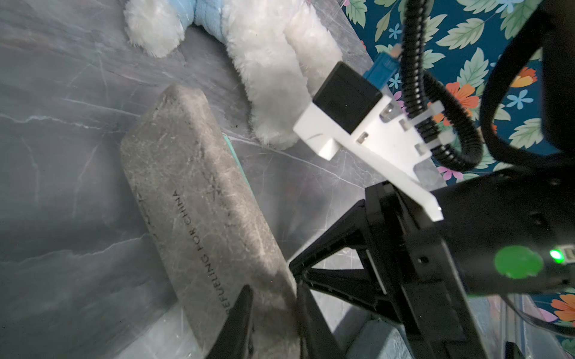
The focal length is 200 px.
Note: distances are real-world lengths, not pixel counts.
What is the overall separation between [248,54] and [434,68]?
504mm

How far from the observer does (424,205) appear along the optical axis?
0.305 feet

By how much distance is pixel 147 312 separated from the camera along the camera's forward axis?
0.124m

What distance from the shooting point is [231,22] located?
17.9 centimetres

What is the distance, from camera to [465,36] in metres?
0.420

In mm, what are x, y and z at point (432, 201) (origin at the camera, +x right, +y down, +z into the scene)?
(71, 9, 92)

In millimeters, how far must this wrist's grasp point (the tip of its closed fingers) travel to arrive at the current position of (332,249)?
51

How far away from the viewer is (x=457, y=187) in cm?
10.4

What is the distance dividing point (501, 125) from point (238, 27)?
1.893 ft

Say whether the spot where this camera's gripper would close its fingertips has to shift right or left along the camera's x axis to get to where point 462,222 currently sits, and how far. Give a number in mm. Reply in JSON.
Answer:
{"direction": "right", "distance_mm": 85}

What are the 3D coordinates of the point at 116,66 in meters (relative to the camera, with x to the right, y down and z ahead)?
(-0.132, -0.087, 0.164)

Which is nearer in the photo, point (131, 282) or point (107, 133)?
point (131, 282)

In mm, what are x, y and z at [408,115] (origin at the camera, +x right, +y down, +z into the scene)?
(66, -31, 102)

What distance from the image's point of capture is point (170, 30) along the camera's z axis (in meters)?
0.175

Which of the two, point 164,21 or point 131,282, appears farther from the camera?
point 164,21

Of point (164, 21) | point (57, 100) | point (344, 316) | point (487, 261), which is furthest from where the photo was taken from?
point (344, 316)

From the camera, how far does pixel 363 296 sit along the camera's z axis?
0.407 feet

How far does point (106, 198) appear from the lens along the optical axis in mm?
133

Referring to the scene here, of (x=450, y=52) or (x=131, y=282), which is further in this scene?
(x=450, y=52)

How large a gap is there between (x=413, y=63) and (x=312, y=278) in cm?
13.4

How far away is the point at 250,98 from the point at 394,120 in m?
0.137

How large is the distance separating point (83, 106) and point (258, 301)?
17.3cm

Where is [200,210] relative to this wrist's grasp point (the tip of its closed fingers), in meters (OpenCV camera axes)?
(-0.041, -0.035, 0.011)

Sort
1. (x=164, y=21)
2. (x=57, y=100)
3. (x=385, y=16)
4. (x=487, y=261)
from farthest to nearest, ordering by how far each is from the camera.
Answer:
(x=385, y=16)
(x=164, y=21)
(x=57, y=100)
(x=487, y=261)

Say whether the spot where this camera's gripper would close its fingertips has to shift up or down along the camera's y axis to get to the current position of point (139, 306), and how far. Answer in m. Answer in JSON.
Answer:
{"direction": "down", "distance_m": 0.022}

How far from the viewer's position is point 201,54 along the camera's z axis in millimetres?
212

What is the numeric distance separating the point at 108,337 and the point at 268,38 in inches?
9.11
